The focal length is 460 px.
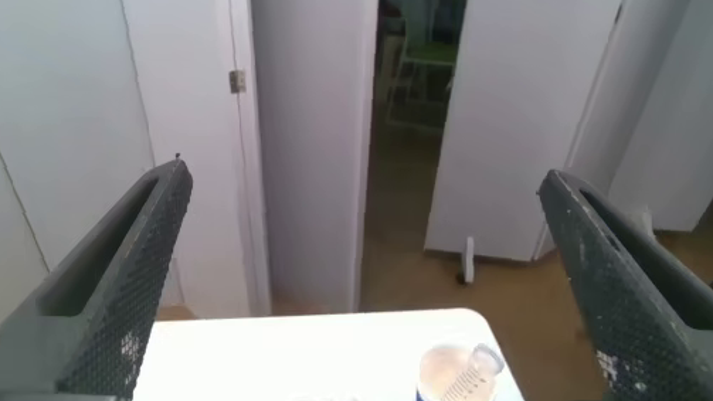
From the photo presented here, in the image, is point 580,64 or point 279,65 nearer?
point 279,65

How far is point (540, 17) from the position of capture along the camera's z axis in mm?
1275

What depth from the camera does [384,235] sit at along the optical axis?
1902 mm

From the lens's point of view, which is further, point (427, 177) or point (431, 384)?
point (427, 177)

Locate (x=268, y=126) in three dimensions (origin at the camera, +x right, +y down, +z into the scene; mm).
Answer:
(-237, -198, 1222)

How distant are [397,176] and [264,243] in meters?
1.218

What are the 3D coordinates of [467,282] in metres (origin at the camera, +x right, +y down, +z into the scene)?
(0.391, 0.293, 1.668)

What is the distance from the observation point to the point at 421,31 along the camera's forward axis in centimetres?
328.0

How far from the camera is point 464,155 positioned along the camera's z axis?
1.536m

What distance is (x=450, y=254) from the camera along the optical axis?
1.823 m

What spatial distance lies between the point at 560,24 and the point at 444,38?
2113 mm

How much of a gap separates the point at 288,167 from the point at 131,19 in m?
0.524

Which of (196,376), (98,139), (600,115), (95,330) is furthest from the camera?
(600,115)

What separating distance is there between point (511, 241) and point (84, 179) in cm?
141.7

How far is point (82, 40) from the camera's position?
1043mm

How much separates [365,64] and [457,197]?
0.760 metres

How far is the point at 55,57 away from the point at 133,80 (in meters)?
0.182

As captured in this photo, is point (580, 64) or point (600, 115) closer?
point (580, 64)

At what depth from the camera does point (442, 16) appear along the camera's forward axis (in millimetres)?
3447

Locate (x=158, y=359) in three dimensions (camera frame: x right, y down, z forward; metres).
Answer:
(-0.240, 0.192, 0.539)

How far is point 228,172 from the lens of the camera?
1008 mm

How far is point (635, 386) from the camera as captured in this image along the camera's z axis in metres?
0.087

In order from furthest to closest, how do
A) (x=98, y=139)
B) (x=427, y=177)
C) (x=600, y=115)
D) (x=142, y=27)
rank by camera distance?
(x=427, y=177) > (x=600, y=115) > (x=98, y=139) > (x=142, y=27)
